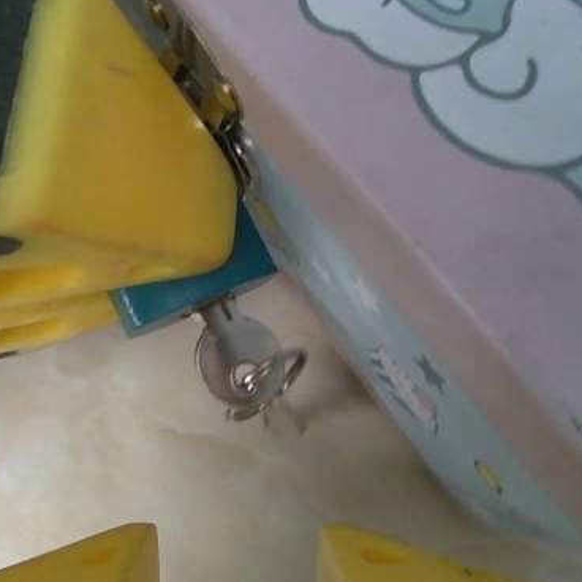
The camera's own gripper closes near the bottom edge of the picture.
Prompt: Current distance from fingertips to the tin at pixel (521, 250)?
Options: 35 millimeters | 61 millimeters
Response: 61 millimeters

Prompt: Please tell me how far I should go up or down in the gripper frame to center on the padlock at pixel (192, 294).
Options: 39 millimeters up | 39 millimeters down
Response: 39 millimeters up

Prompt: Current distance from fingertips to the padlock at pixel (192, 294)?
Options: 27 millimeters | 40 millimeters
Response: 40 millimeters

